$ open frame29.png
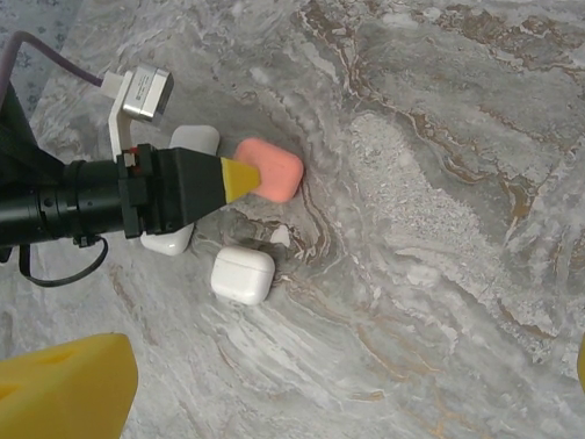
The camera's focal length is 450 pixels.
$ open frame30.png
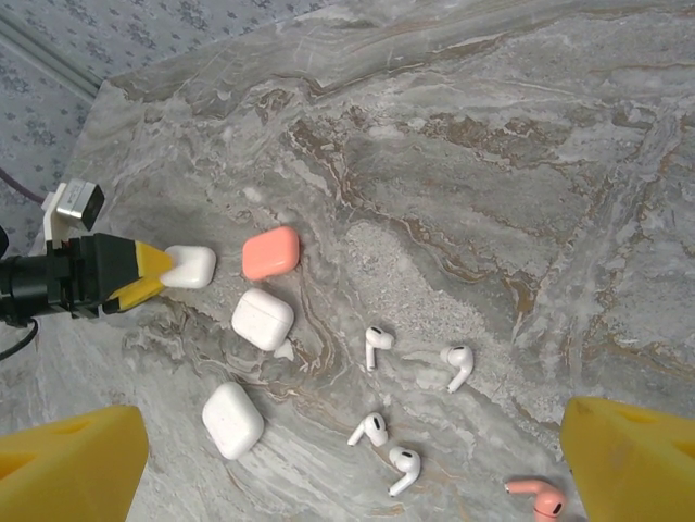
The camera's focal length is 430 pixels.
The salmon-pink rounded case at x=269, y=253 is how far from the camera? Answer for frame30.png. around 15.3 inches
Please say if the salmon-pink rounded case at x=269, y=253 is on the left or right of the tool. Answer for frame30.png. left
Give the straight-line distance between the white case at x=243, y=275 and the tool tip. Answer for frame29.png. around 11.8 inches
